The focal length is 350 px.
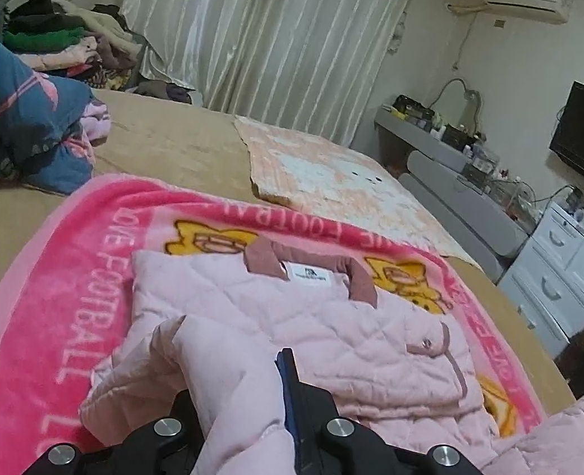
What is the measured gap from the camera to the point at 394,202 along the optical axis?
1248mm

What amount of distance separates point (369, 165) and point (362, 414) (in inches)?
57.65

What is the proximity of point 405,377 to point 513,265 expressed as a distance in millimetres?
1532

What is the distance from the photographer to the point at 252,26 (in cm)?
224.1

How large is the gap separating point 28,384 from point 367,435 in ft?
1.175

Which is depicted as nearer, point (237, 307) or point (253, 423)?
point (253, 423)

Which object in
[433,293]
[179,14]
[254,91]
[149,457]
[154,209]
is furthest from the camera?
[254,91]

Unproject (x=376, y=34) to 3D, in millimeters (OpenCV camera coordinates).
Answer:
(733, -1688, 2456)

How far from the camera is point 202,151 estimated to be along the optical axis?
1.041m

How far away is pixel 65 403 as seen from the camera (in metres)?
0.261

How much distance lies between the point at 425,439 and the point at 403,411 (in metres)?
0.050

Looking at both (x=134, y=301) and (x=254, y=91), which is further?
(x=254, y=91)

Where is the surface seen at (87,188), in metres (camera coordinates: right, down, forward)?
(-0.384, -0.104, 0.571)

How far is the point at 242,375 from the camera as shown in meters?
0.086

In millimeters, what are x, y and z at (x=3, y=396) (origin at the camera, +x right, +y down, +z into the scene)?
(-289, 153, 229)

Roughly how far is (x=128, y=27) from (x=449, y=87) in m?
2.626

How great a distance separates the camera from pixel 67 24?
1349 mm

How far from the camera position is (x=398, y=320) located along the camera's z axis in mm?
467

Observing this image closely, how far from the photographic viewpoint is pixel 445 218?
6.615 ft

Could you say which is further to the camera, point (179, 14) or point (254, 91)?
point (254, 91)

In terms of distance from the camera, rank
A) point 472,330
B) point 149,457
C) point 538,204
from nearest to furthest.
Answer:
point 149,457 < point 472,330 < point 538,204

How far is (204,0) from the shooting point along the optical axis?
2.073m

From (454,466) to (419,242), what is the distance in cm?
97.3
